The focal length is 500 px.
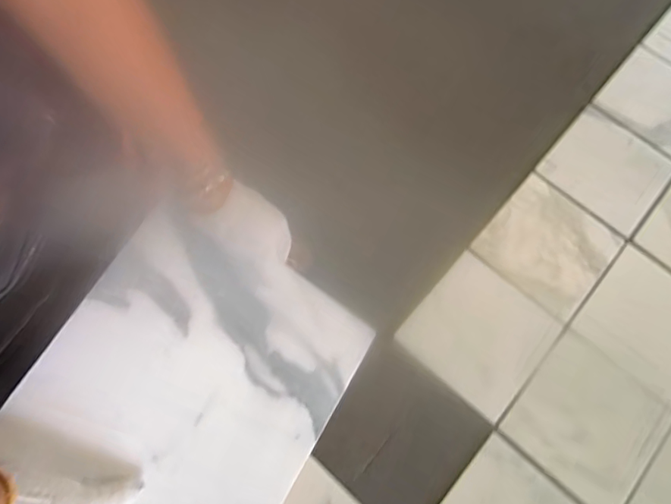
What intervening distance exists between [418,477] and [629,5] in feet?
5.484

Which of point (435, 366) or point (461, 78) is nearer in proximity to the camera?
point (435, 366)

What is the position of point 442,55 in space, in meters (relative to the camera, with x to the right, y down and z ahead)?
(0.427, -0.786, 1.996)

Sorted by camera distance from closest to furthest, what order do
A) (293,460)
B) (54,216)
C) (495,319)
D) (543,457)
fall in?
(54,216) < (293,460) < (543,457) < (495,319)

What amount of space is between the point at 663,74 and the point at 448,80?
28.99 inches

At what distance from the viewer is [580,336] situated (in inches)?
49.41

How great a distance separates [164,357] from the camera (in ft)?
1.727

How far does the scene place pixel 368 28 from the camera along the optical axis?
207.3cm

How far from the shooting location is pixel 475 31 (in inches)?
75.37

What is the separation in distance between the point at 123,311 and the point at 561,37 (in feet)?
5.925

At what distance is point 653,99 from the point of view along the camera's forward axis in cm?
153.7

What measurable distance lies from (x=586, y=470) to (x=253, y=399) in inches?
36.18

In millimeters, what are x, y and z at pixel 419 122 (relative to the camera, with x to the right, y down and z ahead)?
(351, -539, 2083)

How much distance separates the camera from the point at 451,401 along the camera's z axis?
120.8 cm

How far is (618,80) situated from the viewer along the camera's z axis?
1563mm

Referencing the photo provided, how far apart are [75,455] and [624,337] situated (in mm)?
1240

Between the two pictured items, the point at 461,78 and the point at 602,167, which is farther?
the point at 461,78

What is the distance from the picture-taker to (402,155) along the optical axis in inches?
83.63

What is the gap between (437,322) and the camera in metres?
1.312

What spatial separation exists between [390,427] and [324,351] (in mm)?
685

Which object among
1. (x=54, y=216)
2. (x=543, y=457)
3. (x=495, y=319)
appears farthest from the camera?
(x=495, y=319)

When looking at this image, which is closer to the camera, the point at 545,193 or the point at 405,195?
the point at 545,193

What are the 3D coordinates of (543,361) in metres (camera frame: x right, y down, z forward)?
(0.512, 0.270, 1.229)
